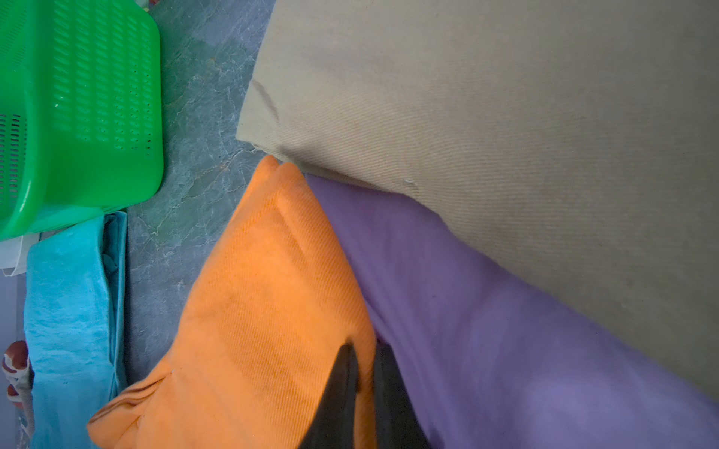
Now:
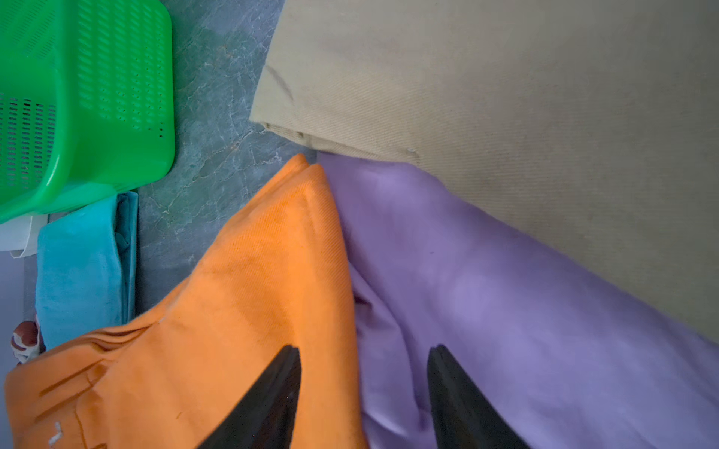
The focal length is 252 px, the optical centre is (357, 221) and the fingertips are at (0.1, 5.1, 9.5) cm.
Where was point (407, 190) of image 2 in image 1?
[409, 222]
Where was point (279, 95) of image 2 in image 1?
[265, 114]
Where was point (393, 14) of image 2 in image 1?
[390, 24]
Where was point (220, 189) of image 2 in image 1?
[209, 211]
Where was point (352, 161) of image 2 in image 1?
[345, 187]
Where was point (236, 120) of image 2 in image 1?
[226, 137]
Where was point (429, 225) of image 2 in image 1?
[435, 263]
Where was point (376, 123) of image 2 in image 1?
[369, 150]
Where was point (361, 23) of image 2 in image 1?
[354, 36]
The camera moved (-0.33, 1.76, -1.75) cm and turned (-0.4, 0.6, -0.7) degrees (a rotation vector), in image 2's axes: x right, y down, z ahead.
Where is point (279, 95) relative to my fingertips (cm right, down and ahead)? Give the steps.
In image 1: (265, 114)
Lens distortion: small, but non-square pixels can throw off triangulation
Depth ≈ 17.0 cm
Right of the camera ≈ -5.3 cm
Down from the camera ≈ -7.9 cm
From the fingertips = (right, down, depth) - fingertips = (-5.3, -7.9, 17.0) - (0.1, 5.1, 9.5) = (-5.4, -13.0, 7.5) cm
Between the fingers? no
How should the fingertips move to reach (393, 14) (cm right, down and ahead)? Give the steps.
In image 1: (390, 24)
Lens distortion: small
Without the rotation = (390, 24) rotated by (0.4, -0.6, 0.7) degrees = (390, 22)
Shift in y = 22 - 14 = 8 px, too small to triangulate
Depth ≈ 14.6 cm
Right of the camera ≈ 2.1 cm
Down from the camera ≈ -11.2 cm
From the fingertips = (right, down, depth) - fingertips = (2.1, -11.2, 14.6) - (0.1, 5.1, 9.5) = (2.0, -16.3, 5.1) cm
Between the fingers? no
